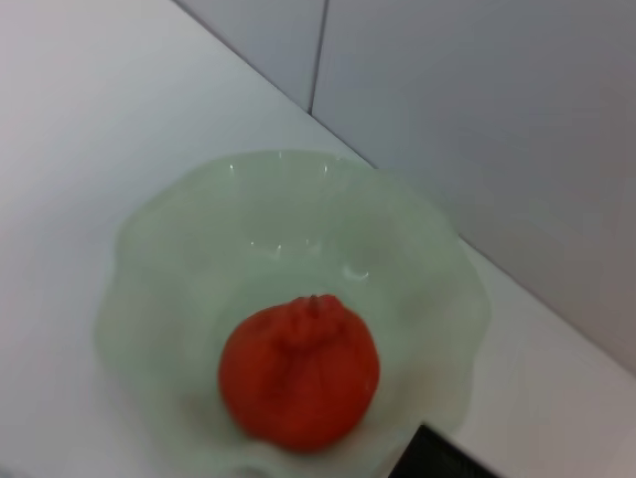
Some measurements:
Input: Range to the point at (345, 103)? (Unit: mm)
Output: The point at (345, 103) sits about 497 millimetres away.
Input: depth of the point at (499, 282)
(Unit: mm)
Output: 464 millimetres from the camera.
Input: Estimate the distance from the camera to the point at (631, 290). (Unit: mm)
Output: Around 391 millimetres.
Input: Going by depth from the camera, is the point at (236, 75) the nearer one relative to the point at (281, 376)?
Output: no
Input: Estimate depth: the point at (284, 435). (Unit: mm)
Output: About 340 millimetres from the camera.
